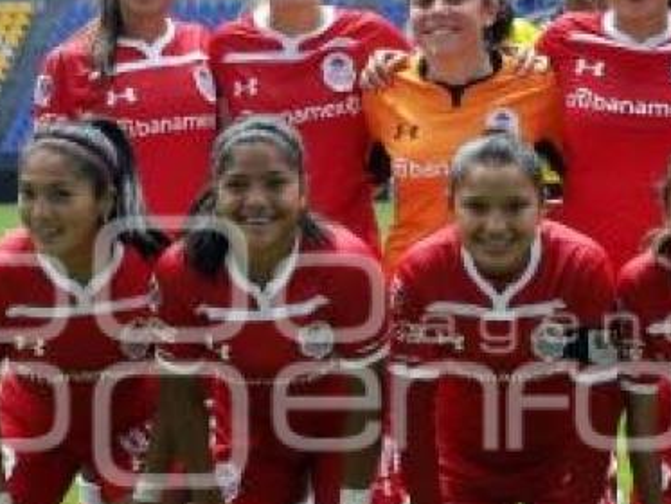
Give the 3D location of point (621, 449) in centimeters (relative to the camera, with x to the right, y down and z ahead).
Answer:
(139, 96, 876)

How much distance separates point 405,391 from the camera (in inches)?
169

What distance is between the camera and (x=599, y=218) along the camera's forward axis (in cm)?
486

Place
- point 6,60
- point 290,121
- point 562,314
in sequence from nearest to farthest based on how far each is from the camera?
point 562,314 < point 290,121 < point 6,60

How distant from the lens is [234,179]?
4.32 meters

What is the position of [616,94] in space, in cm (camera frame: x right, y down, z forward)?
(75, -42, 484)

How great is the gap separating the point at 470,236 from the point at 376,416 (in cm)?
50

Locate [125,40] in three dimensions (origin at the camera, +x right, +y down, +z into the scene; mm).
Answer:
(-601, -605, 5322)

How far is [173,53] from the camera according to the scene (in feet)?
17.4

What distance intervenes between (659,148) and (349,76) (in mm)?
931

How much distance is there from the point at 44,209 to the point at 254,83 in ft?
3.15

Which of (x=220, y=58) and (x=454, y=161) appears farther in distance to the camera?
(x=220, y=58)

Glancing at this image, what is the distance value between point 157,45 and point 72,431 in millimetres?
1261

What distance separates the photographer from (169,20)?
543cm

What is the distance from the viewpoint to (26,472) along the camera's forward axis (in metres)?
4.63

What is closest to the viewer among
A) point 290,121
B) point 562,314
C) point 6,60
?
point 562,314

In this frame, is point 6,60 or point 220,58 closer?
point 220,58

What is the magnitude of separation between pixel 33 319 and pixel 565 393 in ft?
4.38

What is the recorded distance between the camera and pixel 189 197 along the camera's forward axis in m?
5.28

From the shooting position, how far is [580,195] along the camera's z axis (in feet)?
16.1

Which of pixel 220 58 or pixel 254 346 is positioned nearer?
pixel 254 346

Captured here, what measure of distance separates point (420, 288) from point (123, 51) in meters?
1.46

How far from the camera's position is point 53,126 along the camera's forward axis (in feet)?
15.2
